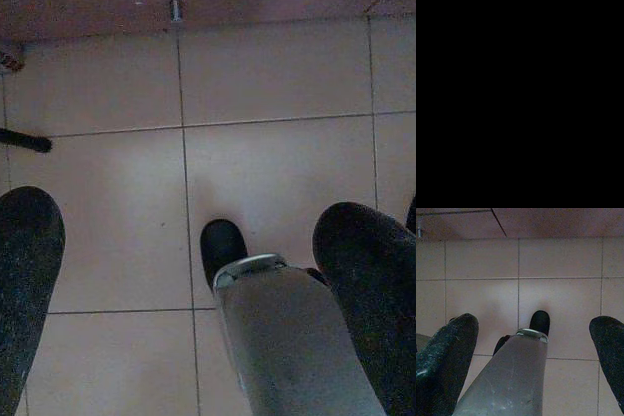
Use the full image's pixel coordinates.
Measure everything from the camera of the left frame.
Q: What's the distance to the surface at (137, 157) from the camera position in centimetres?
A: 63.2
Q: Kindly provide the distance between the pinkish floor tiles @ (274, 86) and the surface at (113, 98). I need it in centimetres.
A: 24.9
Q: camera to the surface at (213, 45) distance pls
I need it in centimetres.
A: 61.3
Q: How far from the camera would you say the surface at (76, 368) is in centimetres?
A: 65.9
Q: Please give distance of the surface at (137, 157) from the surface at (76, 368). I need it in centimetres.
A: 36.5
